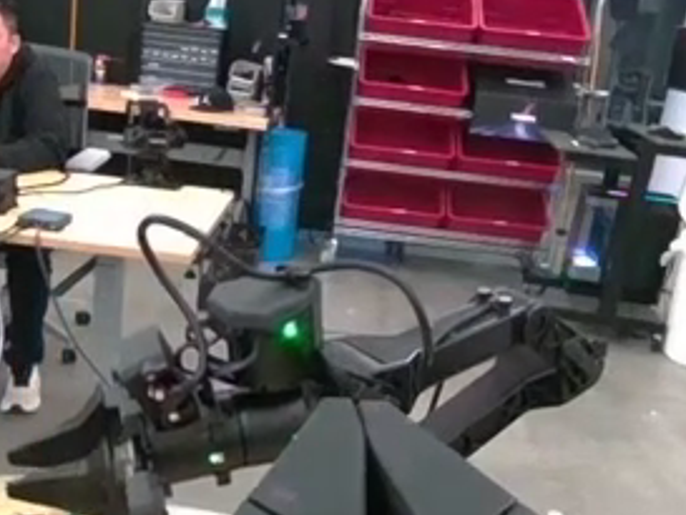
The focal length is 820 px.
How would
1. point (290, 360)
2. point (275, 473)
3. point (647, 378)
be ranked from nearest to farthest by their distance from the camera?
point (275, 473) → point (290, 360) → point (647, 378)

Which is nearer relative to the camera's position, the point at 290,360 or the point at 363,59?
the point at 290,360

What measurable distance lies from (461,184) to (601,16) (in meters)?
1.15

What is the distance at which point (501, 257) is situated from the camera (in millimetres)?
4807

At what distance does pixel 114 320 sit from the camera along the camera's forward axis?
260.7 cm

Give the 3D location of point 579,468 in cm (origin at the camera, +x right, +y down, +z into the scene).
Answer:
(80.2, 72.5, 280.4)

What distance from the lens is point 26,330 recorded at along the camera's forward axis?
2585 mm

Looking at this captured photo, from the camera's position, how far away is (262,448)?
1.800 feet

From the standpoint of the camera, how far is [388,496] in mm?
79

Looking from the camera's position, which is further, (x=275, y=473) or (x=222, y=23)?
(x=222, y=23)

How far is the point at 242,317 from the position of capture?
1.720 ft

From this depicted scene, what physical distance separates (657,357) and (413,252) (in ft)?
4.87

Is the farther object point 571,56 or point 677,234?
point 571,56

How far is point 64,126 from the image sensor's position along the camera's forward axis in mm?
2766

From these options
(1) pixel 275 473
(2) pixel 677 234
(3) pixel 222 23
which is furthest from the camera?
(3) pixel 222 23

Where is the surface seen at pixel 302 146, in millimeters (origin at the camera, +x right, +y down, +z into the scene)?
(-227, -590, 4422)

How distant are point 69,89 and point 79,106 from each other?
7.2 centimetres

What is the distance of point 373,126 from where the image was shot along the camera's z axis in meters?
4.59

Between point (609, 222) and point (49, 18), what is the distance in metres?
3.33

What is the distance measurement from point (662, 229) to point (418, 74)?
4.986ft

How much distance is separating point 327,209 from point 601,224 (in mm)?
1489

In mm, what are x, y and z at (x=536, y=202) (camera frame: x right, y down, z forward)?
(1067, -302, 4646)

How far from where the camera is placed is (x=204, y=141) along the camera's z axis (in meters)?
4.48
